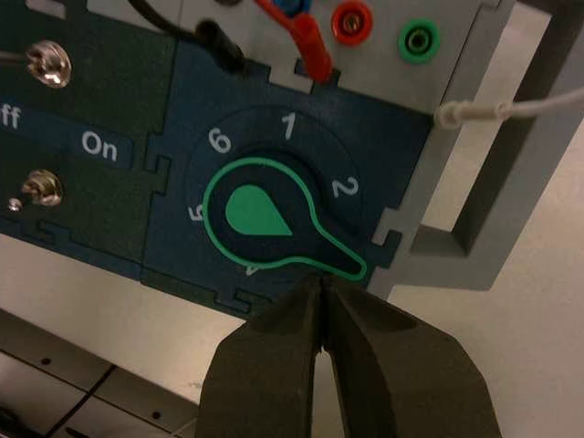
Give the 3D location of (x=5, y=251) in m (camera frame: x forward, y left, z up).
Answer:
(0.299, 0.221, -0.025)

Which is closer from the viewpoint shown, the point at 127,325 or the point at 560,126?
the point at 560,126

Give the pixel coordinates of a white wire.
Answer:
(559, 99)

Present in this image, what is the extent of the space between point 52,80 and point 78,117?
0.053 feet

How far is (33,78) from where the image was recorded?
6.21 inches

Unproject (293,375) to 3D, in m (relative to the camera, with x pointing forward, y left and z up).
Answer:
(0.071, 0.000, -0.029)

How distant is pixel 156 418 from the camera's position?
453 mm

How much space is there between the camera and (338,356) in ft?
0.375

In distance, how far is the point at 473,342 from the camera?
10.27 inches

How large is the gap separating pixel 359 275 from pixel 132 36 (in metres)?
0.127

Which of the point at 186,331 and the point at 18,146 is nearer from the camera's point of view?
the point at 18,146

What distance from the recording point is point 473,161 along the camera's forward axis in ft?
0.733

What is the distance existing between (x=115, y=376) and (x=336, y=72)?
1.516 feet

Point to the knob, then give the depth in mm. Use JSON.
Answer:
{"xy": [261, 214], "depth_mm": 138}

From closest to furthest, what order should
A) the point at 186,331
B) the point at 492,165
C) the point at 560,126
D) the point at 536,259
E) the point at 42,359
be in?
the point at 560,126, the point at 492,165, the point at 536,259, the point at 186,331, the point at 42,359

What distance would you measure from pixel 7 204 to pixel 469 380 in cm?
20.1

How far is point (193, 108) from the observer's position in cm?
15.1

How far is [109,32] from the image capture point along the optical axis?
147 mm

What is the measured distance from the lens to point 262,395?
0.228 feet
